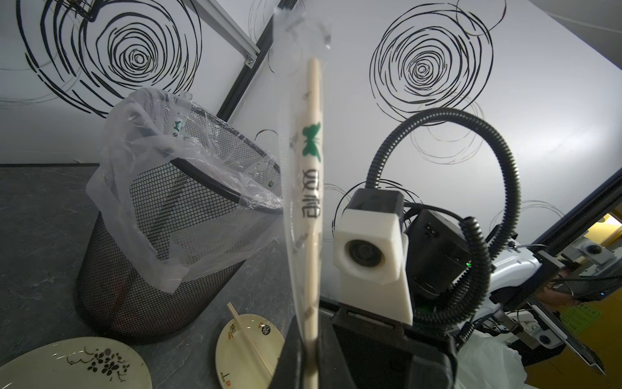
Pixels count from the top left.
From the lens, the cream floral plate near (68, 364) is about 9.6 in away.
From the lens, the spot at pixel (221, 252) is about 9.7 in away.
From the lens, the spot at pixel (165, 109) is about 11.6 in away.
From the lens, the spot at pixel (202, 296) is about 12.0 in away.
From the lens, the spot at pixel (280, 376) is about 2.4 in away.
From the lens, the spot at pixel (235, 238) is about 9.5 in away.
